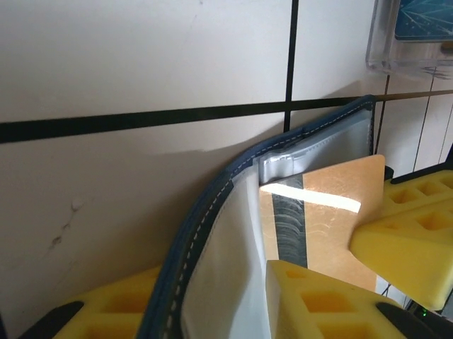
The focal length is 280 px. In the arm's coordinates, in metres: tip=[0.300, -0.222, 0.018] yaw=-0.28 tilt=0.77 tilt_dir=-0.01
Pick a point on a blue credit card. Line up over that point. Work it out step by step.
Blue credit card: at (423, 20)
Where the gripper would land: (229, 272)
Gap right in the picture ≈ 0.115 m
Gap up in the picture ≈ 0.091 m
Picture right, in the arm's axes = (cos(yaw), sin(yaw)) = (cos(-0.28), sin(-0.28)) = (0.961, -0.276)
Picture up, in the arm's axes = (-sin(yaw), cos(yaw)) = (0.276, 0.961)
Move = gap right × picture right + gap up × picture up = 0.115 × (0.961, -0.276) + 0.091 × (0.276, 0.961) = (0.136, 0.056) m
Goal = tip + move = (0.300, -0.222) + (0.136, 0.056) = (0.436, -0.166) m
Distance to move = √(0.136² + 0.056²) = 0.147 m
Lined up already (within 0.02 m)? 0.147 ≥ 0.02, so no
